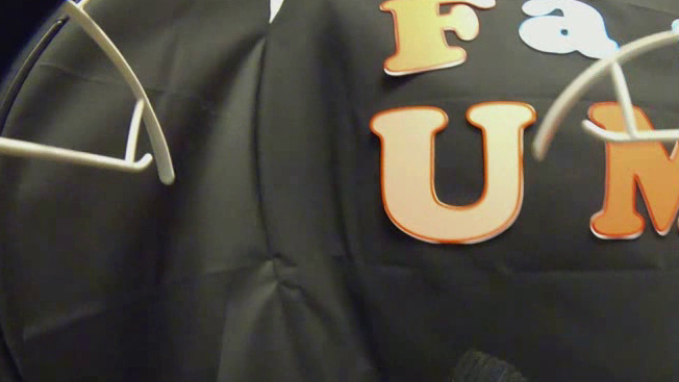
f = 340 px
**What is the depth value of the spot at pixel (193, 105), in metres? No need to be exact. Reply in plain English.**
In this image, the depth of the spot at pixel (193, 105) is roughly 0.66m.

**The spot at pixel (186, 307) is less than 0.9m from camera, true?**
yep

